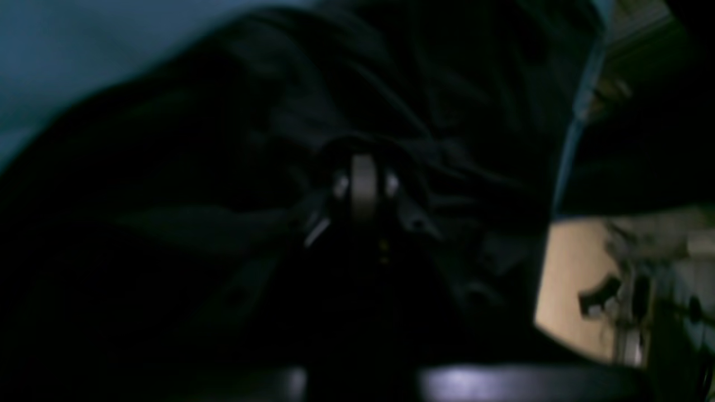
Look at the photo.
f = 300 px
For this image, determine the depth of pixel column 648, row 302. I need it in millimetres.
1566
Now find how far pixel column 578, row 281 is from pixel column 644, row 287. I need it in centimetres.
50.5
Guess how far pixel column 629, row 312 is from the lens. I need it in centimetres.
151.2
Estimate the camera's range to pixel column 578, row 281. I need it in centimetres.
141.8
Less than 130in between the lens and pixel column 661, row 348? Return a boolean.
True
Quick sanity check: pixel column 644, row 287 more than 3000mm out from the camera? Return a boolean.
False
